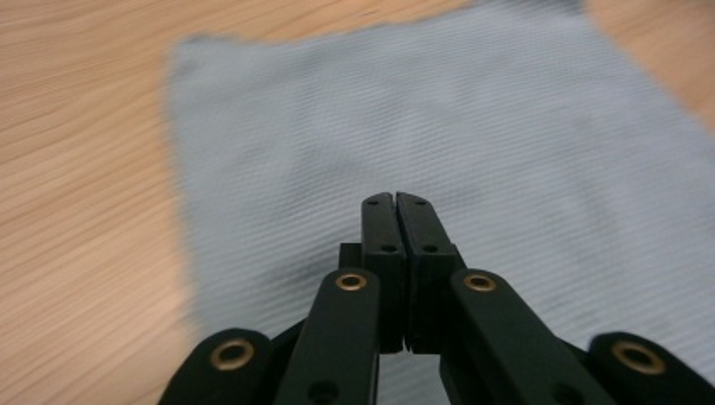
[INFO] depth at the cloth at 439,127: 16.9 centimetres
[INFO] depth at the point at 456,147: 16.4 centimetres
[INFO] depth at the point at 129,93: 17.3 centimetres
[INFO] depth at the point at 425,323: 7.9 centimetres
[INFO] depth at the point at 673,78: 19.4 centimetres
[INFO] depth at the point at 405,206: 9.9 centimetres
